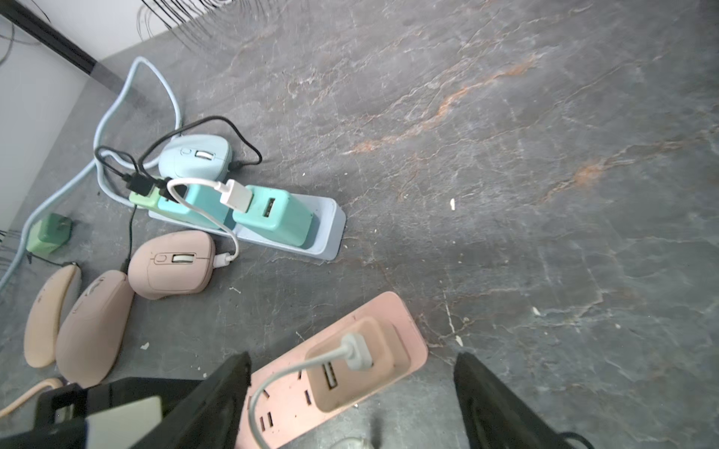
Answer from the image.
- Which of the teal charger at (273, 218) or the pink charger at (381, 361) could a straight wire from the camera reach using the shorter length?
- the pink charger
- In this photo, which edge of the light blue mouse at (196, 155) faces toward the blue power strip: left or right?
- right
- In a vertically flipped version of this photo, is the pink mouse at (170, 265) on the left or right?
- left
- If a scanner swept across the photo starting from its right edge, which would it reach first, the pink charger at (381, 361) or the pink mouse at (170, 265)?
- the pink charger
- Which side of the image centre has room free of the light blue mouse at (196, 155), right or left?
- right
- As the camera sees it, on which side, right or left, is the teal charger at (273, 218) free to be touched without a sideways swipe also catching the pink charger at (381, 361)?
- left
